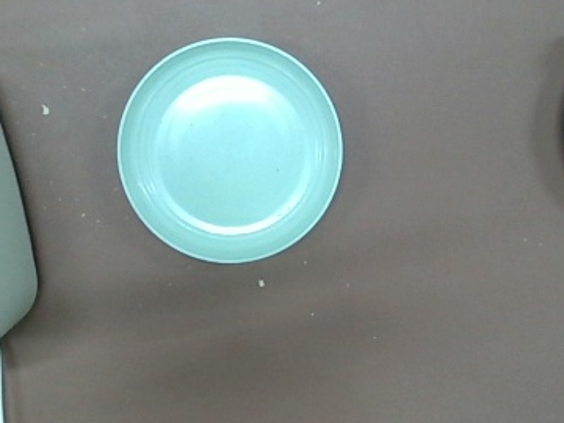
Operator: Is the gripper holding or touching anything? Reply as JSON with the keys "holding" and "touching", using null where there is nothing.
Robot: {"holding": null, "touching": null}
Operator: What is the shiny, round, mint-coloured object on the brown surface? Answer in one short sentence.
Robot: It is a plate.
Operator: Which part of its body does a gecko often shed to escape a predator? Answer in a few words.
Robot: Its tail
Operator: How far back from the lens is the green plate located at (227, 149), in centimeters? Number only.
Robot: 55.4
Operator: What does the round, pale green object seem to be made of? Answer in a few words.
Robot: Probably plastic
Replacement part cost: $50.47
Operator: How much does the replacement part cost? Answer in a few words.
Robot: $50.47
